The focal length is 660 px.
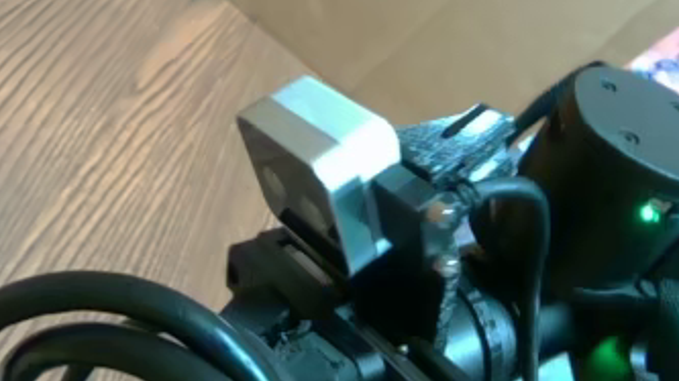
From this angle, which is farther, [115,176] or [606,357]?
[115,176]

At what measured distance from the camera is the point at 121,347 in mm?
84

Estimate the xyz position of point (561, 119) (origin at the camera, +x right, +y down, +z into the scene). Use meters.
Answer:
(0.068, -0.022, 0.207)

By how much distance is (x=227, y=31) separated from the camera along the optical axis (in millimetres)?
778

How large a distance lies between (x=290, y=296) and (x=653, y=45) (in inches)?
29.62

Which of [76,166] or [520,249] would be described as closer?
[520,249]

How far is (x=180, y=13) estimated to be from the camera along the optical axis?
73.3cm

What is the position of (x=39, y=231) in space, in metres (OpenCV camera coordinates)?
(-0.206, 0.028, 0.448)

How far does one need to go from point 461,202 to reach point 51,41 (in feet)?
1.65

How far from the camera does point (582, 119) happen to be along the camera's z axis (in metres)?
0.20

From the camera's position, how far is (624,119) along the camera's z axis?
0.675ft

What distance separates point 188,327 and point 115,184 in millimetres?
465

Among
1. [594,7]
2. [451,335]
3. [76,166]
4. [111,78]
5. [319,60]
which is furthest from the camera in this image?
[319,60]

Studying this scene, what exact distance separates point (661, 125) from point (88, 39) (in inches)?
20.60

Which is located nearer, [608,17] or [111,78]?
[111,78]

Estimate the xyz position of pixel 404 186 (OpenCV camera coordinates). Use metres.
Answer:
(0.016, -0.001, 0.161)

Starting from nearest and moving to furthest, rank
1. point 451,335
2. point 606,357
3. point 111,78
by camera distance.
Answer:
point 451,335 → point 606,357 → point 111,78

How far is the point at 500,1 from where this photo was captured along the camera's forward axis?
0.80 m

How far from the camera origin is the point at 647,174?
192mm

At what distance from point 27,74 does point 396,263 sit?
17.81 inches

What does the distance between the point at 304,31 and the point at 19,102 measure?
415 mm

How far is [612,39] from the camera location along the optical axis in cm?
80.8

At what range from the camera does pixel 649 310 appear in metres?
0.23
